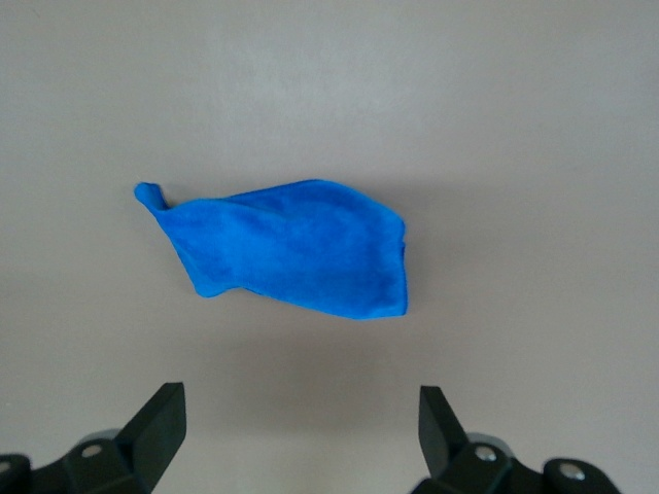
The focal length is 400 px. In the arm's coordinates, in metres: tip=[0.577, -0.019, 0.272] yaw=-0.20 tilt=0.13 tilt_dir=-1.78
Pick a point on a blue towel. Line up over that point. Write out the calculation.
Blue towel: pixel (312, 244)
Going straight down, the gripper lands at: (319, 242)
Offset right in the picture: about -0.008 m
Offset up in the picture: about -0.002 m
Picture right, in the arm's axes = (cos(yaw), sin(yaw)) = (cos(-0.20), sin(-0.20)) = (0.980, -0.199)
Picture up, in the arm's axes = (-sin(yaw), cos(yaw)) = (0.199, 0.980)
Move = offset right * picture right + offset up * picture up = -0.008 * (0.980, -0.199) + (-0.002) * (0.199, 0.980) = (-0.008, 0.000) m
Goal = tip + move = (0.577, -0.019) + (-0.008, 0.000) = (0.569, -0.019) m
Length of the move = sqrt((-0.008)^2 + 0.000^2) = 0.008 m
Lined up to begin with (within 0.02 m)? 0.008 < 0.02, so yes
